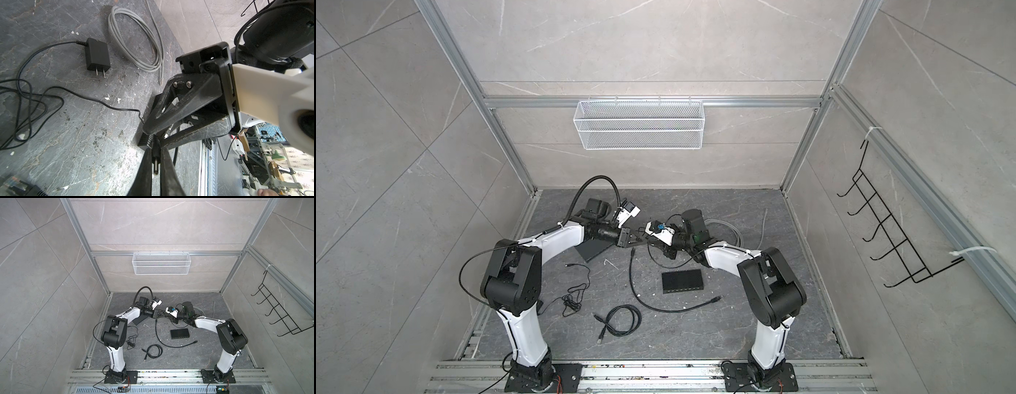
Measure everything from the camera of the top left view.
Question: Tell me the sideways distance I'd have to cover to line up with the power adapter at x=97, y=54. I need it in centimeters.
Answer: Left 10.5 centimeters

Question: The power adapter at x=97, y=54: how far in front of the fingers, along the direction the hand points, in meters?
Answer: 0.147 meters

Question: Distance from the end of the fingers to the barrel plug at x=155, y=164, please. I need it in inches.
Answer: 0.6 inches

